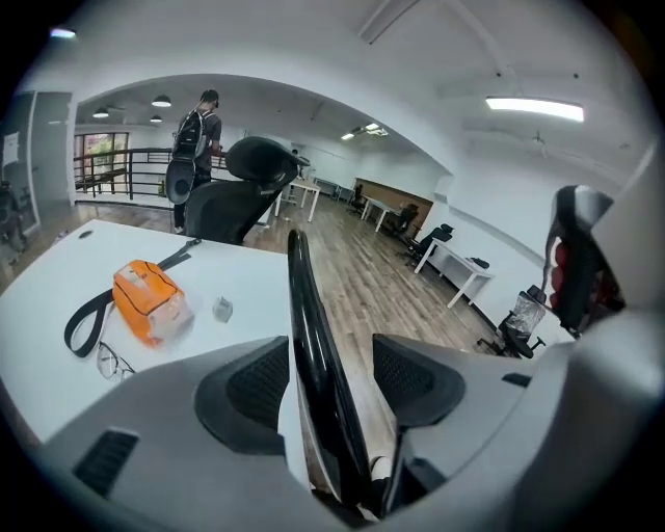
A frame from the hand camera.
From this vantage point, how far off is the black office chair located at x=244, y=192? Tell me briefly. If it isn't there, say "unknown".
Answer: 0.44 m or so.
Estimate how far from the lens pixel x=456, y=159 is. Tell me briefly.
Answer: Somewhere near 2.48 m.
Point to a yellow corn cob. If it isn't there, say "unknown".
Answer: unknown
